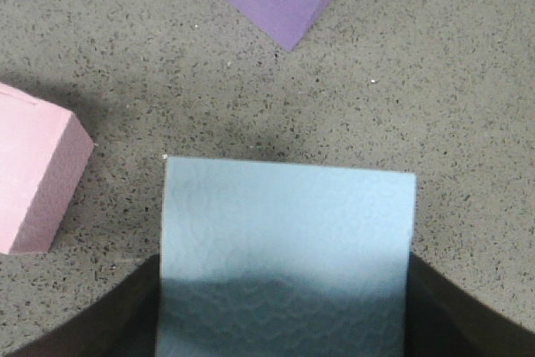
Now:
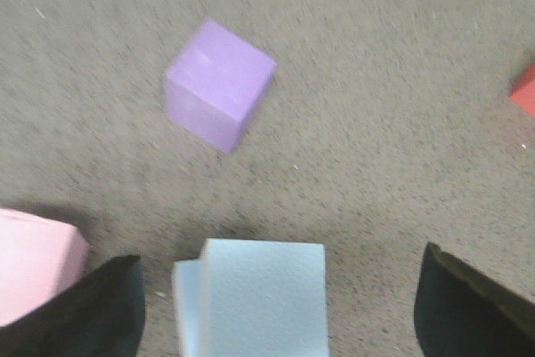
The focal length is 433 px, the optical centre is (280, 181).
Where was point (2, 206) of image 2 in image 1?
out of view
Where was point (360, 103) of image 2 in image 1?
[467, 7]
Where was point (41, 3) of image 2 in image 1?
out of view
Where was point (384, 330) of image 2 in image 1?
hidden
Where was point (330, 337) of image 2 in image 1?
hidden
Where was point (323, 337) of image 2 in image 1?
hidden
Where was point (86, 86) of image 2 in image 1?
out of view
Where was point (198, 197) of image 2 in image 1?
[244, 103]
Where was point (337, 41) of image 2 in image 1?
out of view
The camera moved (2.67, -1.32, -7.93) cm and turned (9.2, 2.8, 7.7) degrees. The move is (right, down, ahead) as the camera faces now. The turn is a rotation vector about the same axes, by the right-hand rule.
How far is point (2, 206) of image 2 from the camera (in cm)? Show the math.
Match in image 1: out of view, so can't triangulate
Estimated depth ≈ 30.0 cm
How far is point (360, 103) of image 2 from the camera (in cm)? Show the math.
Match in image 1: (467, 7)
Lens distortion: small
Without the rotation = (467, 7) rotated by (-9.2, -2.8, -7.7) degrees = (415, 66)
Shift in x = 415 - 360 = 55 px
Pixels from centre = 415 - 280 = 135 px
Depth = (focal length × move right - pixels from centre × move ahead) / shift = (433 × 2.67 - 135 × (-7.93)) / 55 = (1156.11 - (-1070.55)) / 55 = 2226.66 / 55 = 40.5 cm
